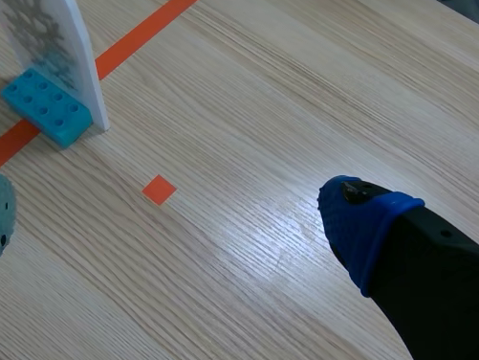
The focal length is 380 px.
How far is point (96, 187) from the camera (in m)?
0.292
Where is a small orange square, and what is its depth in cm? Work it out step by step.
Location: (159, 190)
Opposite edges: (150, 182), (167, 199)
Size in the image = √((167 - 150)² + (199 - 182)²) = 24 px
True size ≈ 1.9 cm
Distance from the camera = focal length · true size / size in the image = 380 · 1.9 / 24 = 30.1 cm
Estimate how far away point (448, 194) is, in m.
0.333
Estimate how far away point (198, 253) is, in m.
0.282
